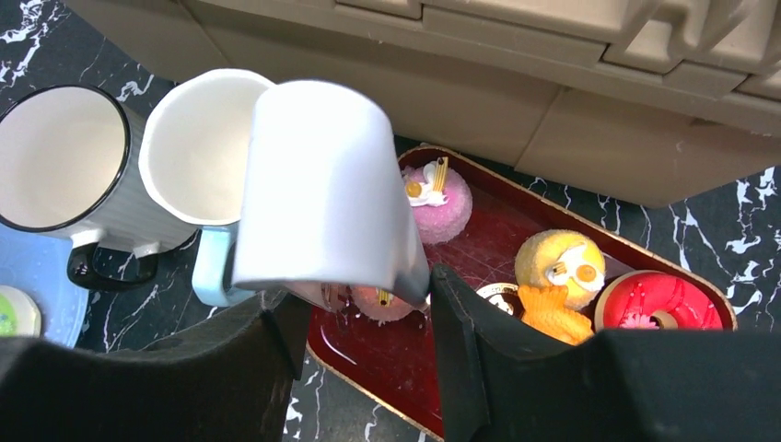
**Question:** When the gripper slides sideways to push the white mug at column 74, row 197, which side of the gripper trails, left or right, from the camera's view?
**Answer:** right

**Question:** The arm nudges the light-blue mug at column 193, row 152 directly toward the pink toy cake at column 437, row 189. In which image direction does the light-blue mug at column 193, row 152 move, right or left?
**Answer:** right

**Question:** Were the light-blue mug at column 193, row 152 and the pink toy cake swapped, would the camera then see the light-blue mug at column 193, row 152 to the left or right of the pink toy cake?
**Answer:** right

**Question:** Reading the picture downward from its upper edge, which comes last, the red donut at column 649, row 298 or the white mug at column 74, row 197?
**Answer:** the red donut

**Question:** If the robot grabbed at the view's centre and missed the red donut, which way should the next attempt move, right or left?
**Answer:** right

**Question:** Tap the white mug at column 74, row 197 on its side farthest from the red donut. Does it scoot left or right as the camera sees it?
**Answer:** right

